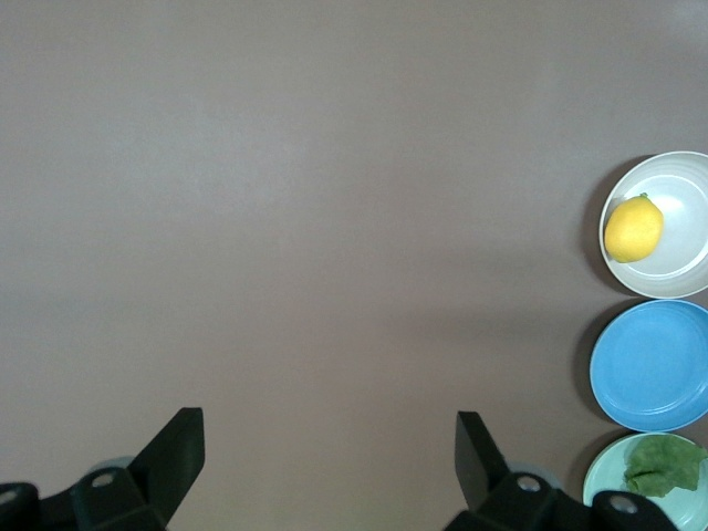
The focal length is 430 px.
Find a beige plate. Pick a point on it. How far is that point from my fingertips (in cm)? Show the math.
Where the fingertips would meet: at (330, 432), depth ≈ 16.4 cm
Beige plate: at (680, 256), depth ≈ 59.1 cm
Forward = object depth − fingertip depth = 59.1 − 16.4 = 42.7 cm
Right of the fingertips ≈ 46.1 cm
Down from the fingertips ≈ -8.2 cm
Total distance = √(forward² + right² + down²) = √(42.7² + 46.1² + (-8.2)²) = 63.4 cm
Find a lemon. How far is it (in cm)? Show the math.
Pixel: (633, 230)
Edges: (613, 211), (653, 250)
Span in pixels = √((653 − 613)² + (250 − 211)²) = 56 px
True span ≈ 7.0 cm
Depth = focal length × true span ÷ span in pixels = 430 × 7.0 ÷ 56 = 53.8 cm
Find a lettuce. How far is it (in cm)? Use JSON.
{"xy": [664, 466], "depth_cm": 60.4}
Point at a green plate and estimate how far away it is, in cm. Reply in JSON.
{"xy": [603, 477], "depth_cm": 61.8}
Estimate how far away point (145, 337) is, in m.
0.62
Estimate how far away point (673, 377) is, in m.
0.61
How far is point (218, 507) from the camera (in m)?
0.66
